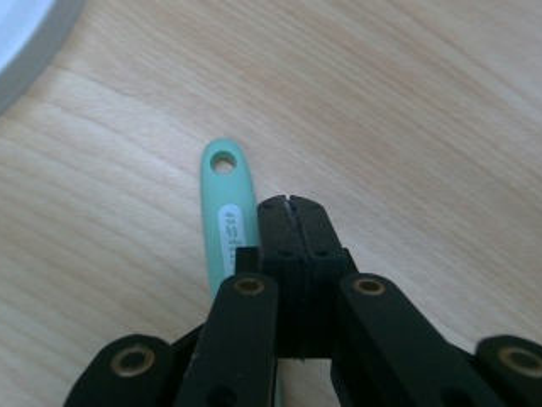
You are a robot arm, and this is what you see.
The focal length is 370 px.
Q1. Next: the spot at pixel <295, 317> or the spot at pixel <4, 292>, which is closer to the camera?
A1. The spot at pixel <295, 317>.

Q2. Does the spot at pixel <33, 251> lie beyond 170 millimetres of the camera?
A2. Nope.

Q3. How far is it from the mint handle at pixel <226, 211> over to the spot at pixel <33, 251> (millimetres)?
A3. Around 66 millimetres.

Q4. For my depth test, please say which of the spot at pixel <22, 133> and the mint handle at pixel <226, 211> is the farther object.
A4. The spot at pixel <22, 133>.

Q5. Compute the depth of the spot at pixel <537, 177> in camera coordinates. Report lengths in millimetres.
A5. Around 126 millimetres.

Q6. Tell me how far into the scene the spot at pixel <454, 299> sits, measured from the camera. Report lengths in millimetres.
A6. Around 116 millimetres.

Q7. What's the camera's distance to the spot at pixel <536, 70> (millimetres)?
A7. Around 135 millimetres.

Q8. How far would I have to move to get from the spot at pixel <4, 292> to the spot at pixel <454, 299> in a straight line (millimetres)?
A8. Around 137 millimetres.

